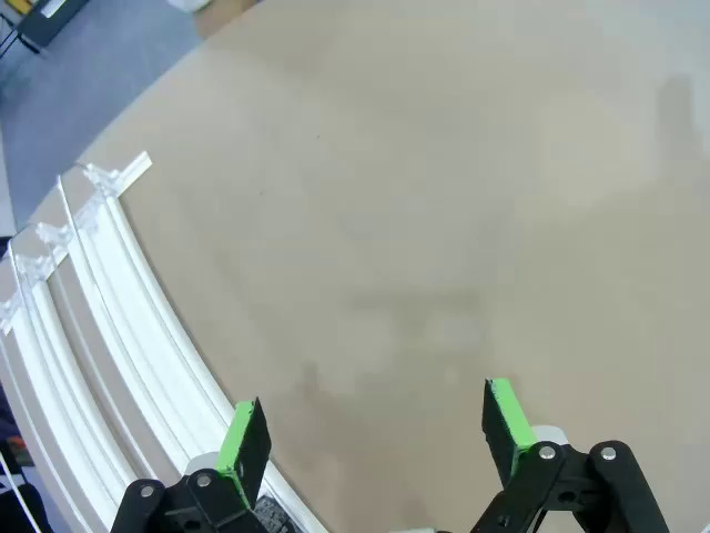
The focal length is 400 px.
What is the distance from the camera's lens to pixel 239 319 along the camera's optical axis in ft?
0.852

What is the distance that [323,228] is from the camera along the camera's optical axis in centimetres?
25.9

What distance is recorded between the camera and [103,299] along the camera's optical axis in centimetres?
27.5

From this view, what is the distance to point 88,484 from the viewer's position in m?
0.258

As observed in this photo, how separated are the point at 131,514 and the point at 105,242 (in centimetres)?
27.3

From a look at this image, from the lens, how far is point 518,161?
0.811 ft

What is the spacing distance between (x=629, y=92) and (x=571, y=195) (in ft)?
0.381

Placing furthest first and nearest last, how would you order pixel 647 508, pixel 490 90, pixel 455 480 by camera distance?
pixel 490 90
pixel 455 480
pixel 647 508

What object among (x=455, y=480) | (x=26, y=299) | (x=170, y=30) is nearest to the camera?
(x=455, y=480)

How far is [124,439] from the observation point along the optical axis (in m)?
0.259

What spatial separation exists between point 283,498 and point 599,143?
32.8cm

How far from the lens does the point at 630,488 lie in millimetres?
70

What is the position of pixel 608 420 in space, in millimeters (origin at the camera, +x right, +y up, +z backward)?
(160, -87, -219)

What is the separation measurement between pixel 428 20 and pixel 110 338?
356mm

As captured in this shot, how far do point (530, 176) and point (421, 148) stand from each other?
0.076 m

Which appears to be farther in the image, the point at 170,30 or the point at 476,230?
the point at 170,30

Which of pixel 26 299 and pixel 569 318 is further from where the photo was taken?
pixel 26 299

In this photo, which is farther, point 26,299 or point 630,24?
point 26,299

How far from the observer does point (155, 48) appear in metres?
1.109

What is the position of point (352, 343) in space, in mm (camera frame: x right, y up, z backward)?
(-7, -35, -248)

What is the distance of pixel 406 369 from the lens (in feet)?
0.792

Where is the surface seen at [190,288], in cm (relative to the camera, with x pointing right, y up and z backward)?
(-12.3, -0.1, -26.7)

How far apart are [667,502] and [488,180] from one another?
27.2 centimetres
